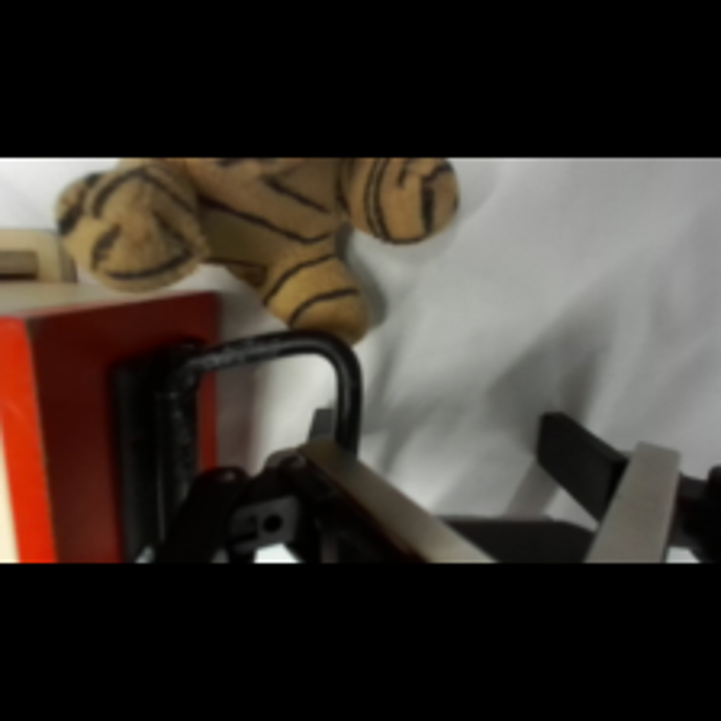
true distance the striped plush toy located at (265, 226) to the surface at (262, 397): 0.076 m
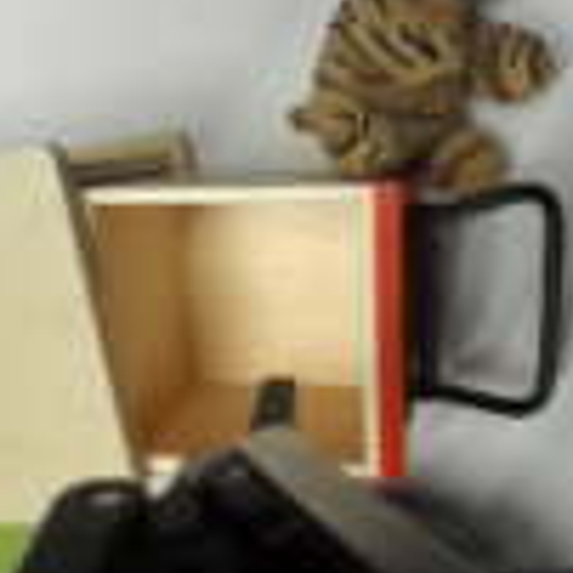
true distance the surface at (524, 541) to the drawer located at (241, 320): 0.187 m
